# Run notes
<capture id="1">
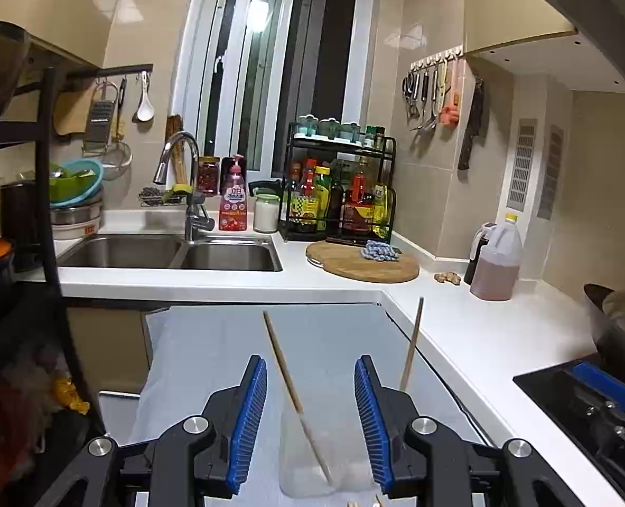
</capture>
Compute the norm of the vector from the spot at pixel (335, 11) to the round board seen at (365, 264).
1.125m
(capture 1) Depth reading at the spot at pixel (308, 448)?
0.277m
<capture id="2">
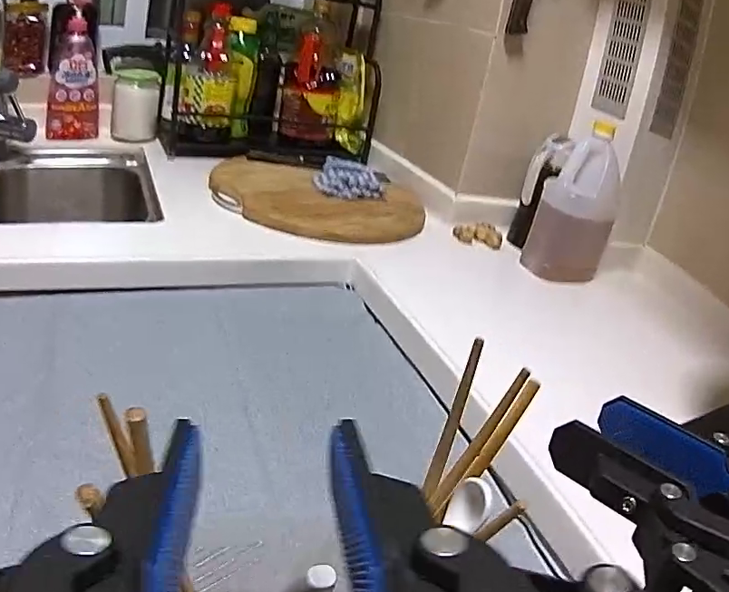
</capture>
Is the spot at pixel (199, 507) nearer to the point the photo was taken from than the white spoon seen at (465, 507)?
no
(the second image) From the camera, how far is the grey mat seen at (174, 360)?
0.528m
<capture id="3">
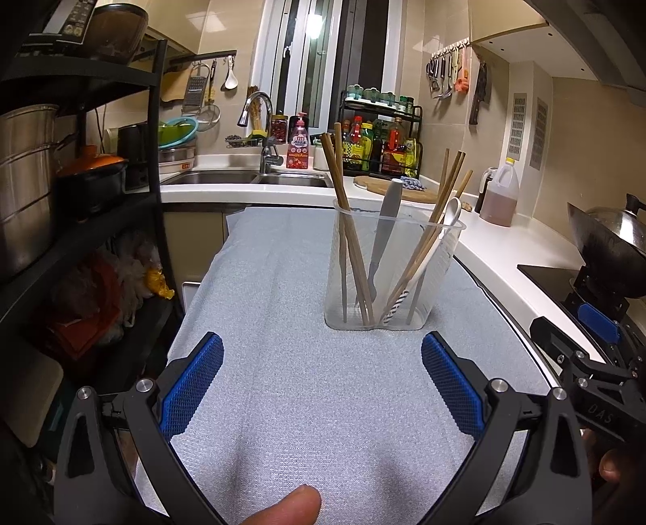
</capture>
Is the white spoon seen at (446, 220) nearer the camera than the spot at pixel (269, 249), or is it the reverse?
the white spoon seen at (446, 220)
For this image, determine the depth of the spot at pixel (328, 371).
0.248m
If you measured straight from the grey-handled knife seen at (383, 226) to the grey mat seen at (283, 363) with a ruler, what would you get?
0.179m
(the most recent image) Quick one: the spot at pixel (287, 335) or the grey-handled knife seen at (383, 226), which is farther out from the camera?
the spot at pixel (287, 335)
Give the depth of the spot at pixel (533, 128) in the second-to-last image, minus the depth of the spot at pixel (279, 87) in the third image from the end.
-0.335m
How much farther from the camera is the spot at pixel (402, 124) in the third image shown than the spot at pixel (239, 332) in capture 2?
0.476m
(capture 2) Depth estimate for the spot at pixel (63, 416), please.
0.424m
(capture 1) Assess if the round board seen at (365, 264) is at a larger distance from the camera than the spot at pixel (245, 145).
no
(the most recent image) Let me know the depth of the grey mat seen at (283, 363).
0.250m
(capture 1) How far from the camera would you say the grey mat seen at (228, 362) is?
0.530m
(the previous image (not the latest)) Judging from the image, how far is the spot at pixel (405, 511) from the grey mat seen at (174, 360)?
0.476m
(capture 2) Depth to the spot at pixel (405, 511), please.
0.095m
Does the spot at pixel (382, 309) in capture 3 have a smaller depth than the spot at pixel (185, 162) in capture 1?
yes
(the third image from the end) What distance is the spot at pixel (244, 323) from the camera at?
0.660m
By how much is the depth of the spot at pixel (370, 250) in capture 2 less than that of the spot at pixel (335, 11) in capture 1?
0.371m
